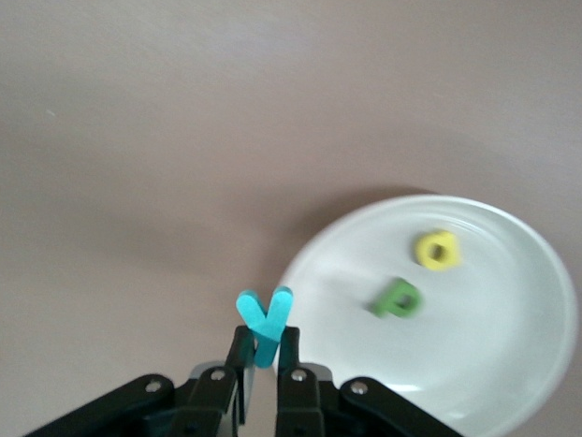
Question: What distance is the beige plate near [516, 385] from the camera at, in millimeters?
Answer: approx. 259 mm

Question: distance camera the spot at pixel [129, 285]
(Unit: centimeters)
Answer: approx. 27.0 cm

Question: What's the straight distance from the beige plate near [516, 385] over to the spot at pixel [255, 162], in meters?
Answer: approx. 0.245 m

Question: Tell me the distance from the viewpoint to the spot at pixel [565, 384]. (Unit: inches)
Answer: approx. 10.8 in

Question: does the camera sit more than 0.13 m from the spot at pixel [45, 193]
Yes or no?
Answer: yes

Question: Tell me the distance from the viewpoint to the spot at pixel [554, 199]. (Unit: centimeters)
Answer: approx. 23.8 cm

